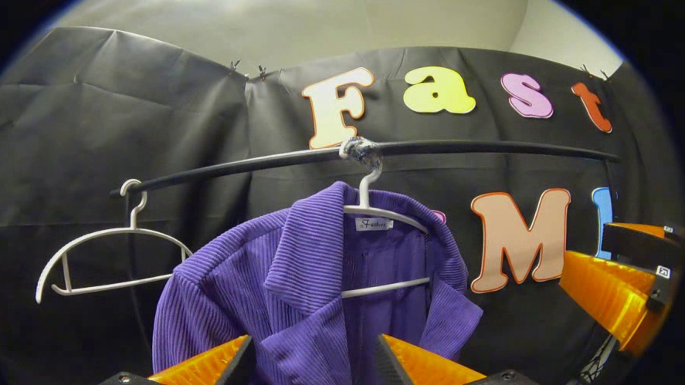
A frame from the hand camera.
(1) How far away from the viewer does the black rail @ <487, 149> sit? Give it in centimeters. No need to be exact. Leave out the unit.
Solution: 25
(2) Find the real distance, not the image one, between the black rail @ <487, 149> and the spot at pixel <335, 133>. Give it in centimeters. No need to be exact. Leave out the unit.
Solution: 56
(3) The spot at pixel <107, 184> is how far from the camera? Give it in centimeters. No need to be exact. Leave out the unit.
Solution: 35
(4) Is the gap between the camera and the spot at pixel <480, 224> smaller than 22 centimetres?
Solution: No
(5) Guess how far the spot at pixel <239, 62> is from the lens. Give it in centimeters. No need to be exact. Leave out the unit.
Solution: 95
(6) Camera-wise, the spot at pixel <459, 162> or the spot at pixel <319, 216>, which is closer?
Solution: spot at pixel <319, 216>
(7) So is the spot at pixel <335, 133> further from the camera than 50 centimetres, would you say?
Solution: Yes
